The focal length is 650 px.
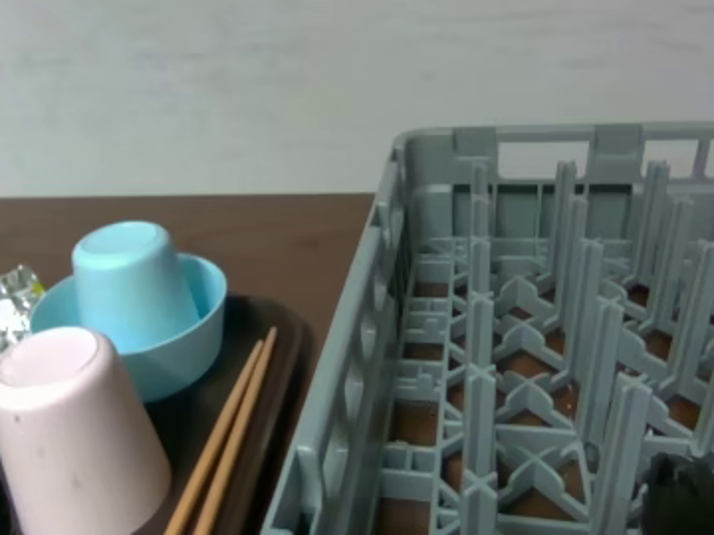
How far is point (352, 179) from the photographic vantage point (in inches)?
24.31

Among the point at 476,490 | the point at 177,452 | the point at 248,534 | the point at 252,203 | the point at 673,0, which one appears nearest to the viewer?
the point at 476,490

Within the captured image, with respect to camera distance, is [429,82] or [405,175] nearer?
[405,175]

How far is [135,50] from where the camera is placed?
0.584 meters

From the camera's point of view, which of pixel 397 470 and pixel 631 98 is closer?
pixel 397 470

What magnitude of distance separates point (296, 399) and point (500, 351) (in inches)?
4.77

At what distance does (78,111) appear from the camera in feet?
2.031

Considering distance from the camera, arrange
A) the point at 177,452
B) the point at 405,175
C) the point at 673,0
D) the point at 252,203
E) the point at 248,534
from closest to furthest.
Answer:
1. the point at 248,534
2. the point at 177,452
3. the point at 405,175
4. the point at 673,0
5. the point at 252,203

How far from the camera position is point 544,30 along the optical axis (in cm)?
53.8

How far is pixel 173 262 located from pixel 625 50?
40.5 centimetres

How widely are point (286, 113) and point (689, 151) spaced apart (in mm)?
330

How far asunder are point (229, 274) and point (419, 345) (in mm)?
176

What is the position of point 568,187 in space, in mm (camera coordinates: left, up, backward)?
(-134, 51, -424)

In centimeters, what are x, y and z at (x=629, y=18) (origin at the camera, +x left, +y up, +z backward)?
(-21.5, 19.7, -52.8)

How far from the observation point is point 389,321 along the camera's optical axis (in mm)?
344

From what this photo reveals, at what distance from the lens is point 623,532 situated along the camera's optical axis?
0.852 feet

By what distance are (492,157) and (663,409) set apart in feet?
0.653

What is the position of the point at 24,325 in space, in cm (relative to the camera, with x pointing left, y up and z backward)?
(21.2, -3.7, -39.5)

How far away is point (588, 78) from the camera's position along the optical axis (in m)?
0.552

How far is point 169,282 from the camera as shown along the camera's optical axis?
36.0 centimetres

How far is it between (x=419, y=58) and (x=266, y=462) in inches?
14.92

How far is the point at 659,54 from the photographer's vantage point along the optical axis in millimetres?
537
